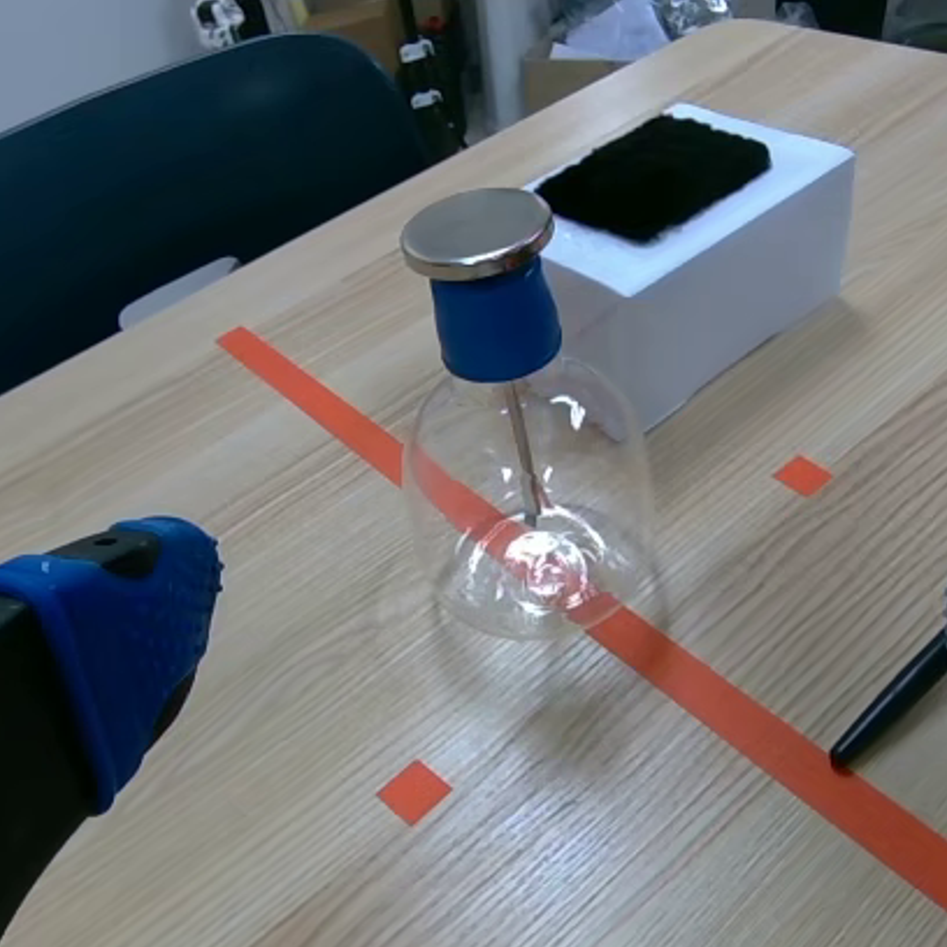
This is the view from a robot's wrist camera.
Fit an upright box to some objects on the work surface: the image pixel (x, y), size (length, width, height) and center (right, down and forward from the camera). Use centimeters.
- clear glass bottle: [528, 472]; [7.5, 6.2, 15.4]; [1.7, -0.7, 32.0] cm

